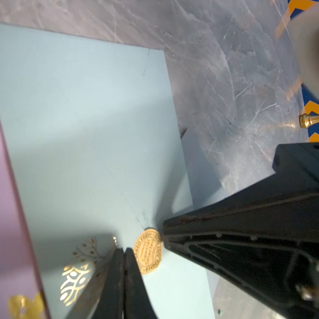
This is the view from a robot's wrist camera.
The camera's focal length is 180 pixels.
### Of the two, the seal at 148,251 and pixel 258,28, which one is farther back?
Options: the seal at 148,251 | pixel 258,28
pixel 258,28

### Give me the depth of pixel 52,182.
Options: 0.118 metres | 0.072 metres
0.072 metres

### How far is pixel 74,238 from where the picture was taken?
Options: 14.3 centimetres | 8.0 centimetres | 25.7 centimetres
8.0 centimetres

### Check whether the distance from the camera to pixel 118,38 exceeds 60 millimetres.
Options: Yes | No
Yes

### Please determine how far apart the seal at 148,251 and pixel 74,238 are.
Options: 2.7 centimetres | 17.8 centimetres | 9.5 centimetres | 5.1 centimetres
5.1 centimetres

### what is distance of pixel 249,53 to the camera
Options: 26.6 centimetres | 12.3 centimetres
26.6 centimetres

